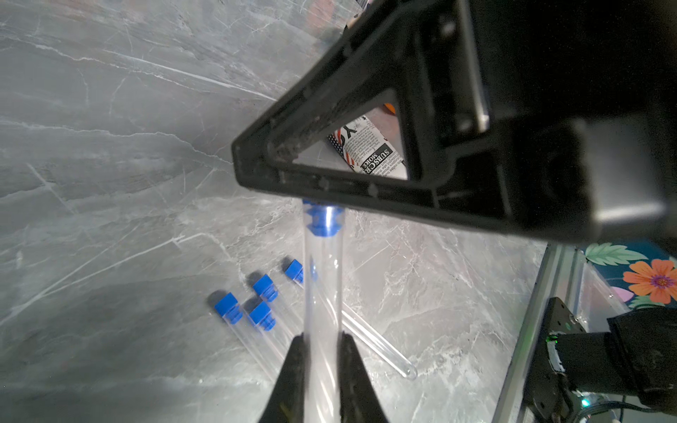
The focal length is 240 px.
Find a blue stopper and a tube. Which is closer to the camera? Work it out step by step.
Blue stopper: at (226, 307), depth: about 18.5 cm
Tube: at (323, 218), depth: about 8.1 cm
Depths: 8.1 < 18.5
Answer: tube
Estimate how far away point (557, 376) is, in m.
0.30
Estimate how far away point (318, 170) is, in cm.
6.9
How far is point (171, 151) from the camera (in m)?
0.23
